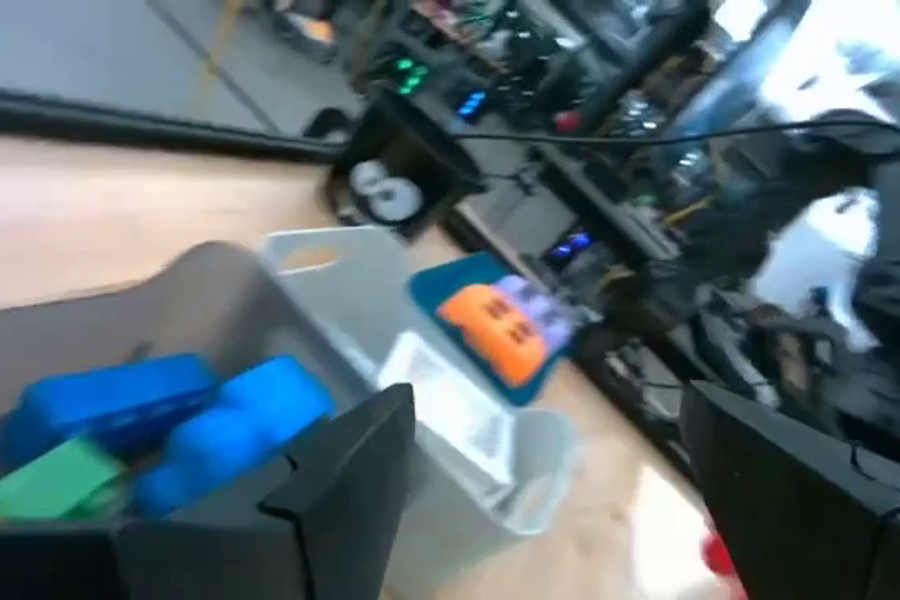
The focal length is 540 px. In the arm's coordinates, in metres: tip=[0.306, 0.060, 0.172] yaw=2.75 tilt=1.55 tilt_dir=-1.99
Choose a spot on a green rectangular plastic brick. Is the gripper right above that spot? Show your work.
Green rectangular plastic brick: pixel (62, 485)
Where the gripper would land: below the image
Error right in the image ~ -0.071 m
Error up in the image ~ 0.040 m
Image right, in the arm's axes = (cos(yaw), sin(yaw)) = (cos(2.75), sin(2.75)) = (-0.924, 0.382)
Image up, in the arm's axes = (-sin(yaw), cos(yaw)) = (-0.382, -0.924)
Move = error right * image right + error up * image up = -0.071 * (-0.924, 0.382) + 0.040 * (-0.382, -0.924) = (0.050, -0.064) m
New position = tip + move = (0.306, 0.060) + (0.050, -0.064) = (0.356, -0.004) m
Length of the move = sqrt(0.050**2 + (-0.064)**2) = 0.081 m
Lined up (within 0.02 m)? 0.081 >= 0.02, so no
